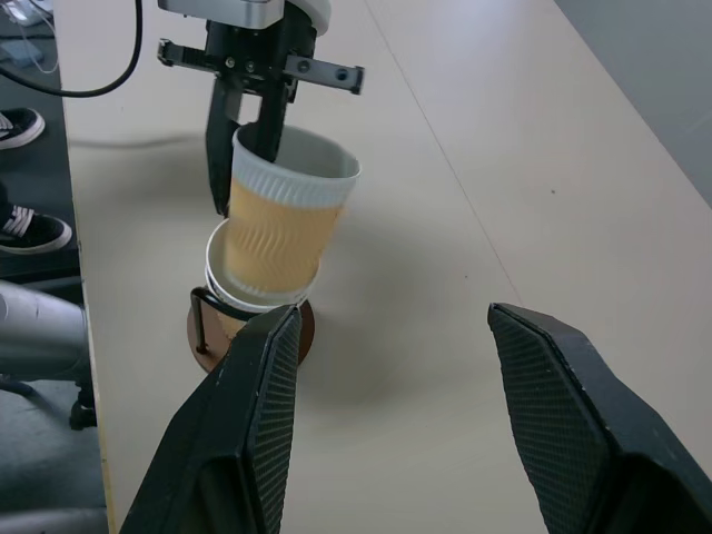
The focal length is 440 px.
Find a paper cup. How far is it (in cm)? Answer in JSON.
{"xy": [287, 200], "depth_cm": 21.9}
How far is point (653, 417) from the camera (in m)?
0.06
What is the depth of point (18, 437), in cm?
92.8
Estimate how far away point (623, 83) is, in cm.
69.1
